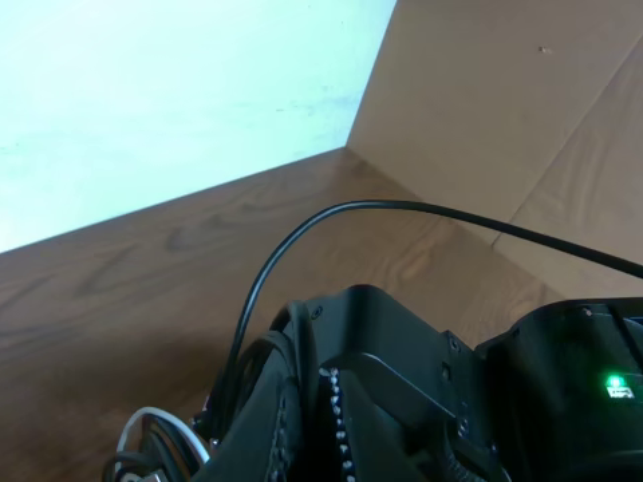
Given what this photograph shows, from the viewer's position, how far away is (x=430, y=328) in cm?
17.3

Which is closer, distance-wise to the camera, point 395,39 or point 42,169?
point 42,169

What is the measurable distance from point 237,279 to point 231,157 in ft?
0.803

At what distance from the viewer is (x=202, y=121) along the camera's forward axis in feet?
2.148

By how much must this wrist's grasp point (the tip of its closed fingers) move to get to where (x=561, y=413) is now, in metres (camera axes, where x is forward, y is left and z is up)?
(0.055, -0.086, -0.025)

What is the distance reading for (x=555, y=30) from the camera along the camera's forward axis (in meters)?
0.714

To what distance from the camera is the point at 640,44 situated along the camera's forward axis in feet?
2.154

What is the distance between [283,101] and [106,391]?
0.544 metres

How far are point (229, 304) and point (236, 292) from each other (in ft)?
0.082

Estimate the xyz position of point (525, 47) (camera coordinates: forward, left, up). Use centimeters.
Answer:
(74.7, -34.9, 33.1)

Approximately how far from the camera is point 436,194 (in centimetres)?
95.3

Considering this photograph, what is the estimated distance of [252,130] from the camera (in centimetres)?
75.7

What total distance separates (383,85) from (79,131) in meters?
0.632

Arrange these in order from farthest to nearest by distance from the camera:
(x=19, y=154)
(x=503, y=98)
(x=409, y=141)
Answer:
(x=409, y=141) → (x=503, y=98) → (x=19, y=154)

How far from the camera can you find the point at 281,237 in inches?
28.40

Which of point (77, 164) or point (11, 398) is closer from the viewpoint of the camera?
point (11, 398)

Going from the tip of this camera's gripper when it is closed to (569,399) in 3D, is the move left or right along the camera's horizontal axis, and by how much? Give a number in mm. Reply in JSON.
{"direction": "right", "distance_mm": 89}

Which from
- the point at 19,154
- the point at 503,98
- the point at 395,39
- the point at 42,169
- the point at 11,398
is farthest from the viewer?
the point at 395,39

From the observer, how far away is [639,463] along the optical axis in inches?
5.09

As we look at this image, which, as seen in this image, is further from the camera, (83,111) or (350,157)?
(350,157)

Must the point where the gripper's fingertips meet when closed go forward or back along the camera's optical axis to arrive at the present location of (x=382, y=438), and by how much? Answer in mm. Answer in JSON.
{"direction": "back", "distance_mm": 29}

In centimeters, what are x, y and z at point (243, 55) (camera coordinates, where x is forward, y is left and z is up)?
(63.6, 11.6, 27.3)

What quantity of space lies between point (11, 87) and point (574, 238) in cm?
88.2

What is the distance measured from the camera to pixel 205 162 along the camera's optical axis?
71.2 centimetres

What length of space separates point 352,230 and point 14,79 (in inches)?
21.37

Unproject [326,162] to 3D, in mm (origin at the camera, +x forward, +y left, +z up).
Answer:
(966, -10, 173)

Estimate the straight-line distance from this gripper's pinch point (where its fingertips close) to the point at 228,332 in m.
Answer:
0.472
